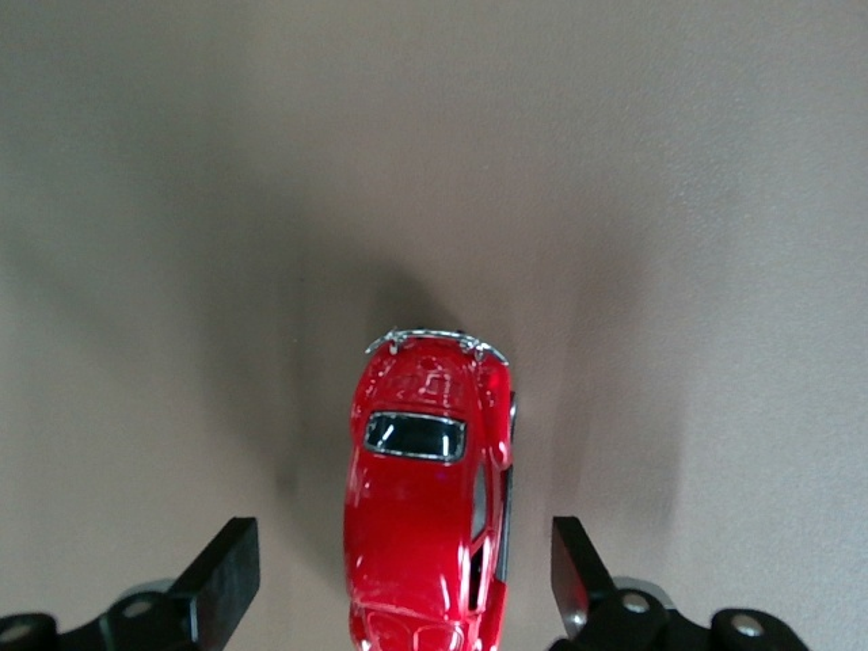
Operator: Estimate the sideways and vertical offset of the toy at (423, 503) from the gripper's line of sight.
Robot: 0.7 centimetres to the right, then 2.4 centimetres up
